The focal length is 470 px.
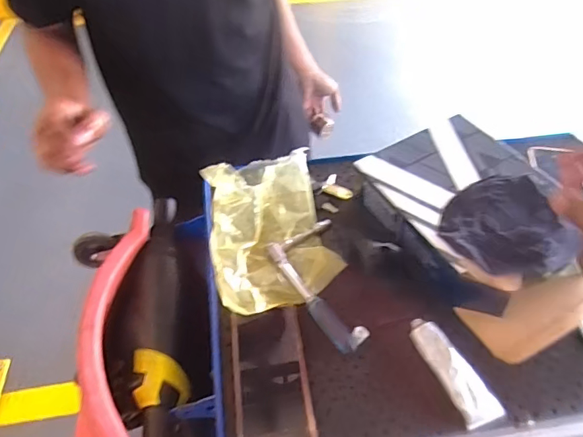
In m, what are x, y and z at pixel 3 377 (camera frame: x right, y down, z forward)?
(-0.862, 0.475, 1.385)

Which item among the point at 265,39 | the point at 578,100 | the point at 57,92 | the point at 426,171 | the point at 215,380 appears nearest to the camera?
the point at 215,380

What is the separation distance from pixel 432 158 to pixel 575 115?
92.2 cm

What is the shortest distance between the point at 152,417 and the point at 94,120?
1.226ft

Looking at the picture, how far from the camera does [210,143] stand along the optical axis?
85.6 centimetres

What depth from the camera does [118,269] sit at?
0.629 meters

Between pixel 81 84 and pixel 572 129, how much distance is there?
1.275m

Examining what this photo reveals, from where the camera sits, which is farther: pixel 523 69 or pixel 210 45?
pixel 523 69

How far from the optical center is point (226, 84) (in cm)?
82.6

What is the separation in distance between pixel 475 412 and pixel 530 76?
4.070ft

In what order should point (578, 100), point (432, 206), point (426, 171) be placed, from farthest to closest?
point (578, 100) → point (426, 171) → point (432, 206)

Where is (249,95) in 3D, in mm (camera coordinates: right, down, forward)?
(-75, -222, 839)

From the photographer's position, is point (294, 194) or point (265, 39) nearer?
point (294, 194)

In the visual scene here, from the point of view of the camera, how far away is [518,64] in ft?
4.593

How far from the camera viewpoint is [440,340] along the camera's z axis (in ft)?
1.728

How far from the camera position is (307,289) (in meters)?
0.600

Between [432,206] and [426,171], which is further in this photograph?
[426,171]

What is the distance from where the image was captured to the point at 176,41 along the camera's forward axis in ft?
2.551

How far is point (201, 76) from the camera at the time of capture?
2.664ft

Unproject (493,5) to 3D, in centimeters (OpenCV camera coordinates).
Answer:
(57.2, -60.3, 132.6)

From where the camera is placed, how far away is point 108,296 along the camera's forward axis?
59.5 cm

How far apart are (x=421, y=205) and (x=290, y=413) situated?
30.0cm

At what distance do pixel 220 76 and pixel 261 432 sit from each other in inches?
23.18
